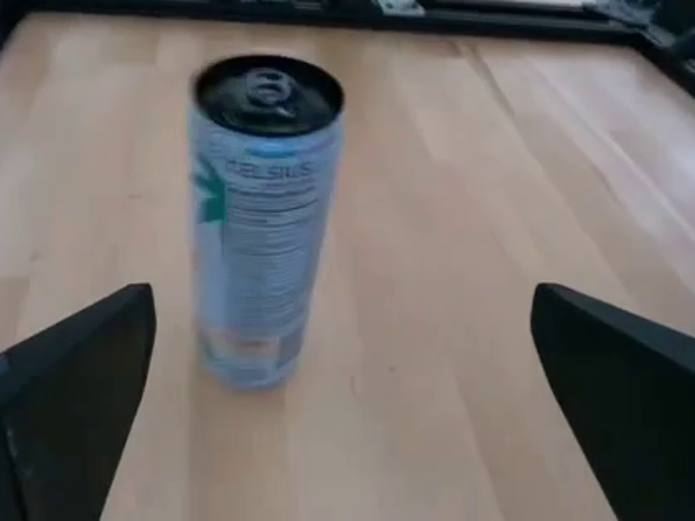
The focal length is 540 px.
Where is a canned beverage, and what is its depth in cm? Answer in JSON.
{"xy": [269, 99], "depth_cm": 18.1}
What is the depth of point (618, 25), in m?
0.662
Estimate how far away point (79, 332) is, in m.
0.083
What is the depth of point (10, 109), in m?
0.436
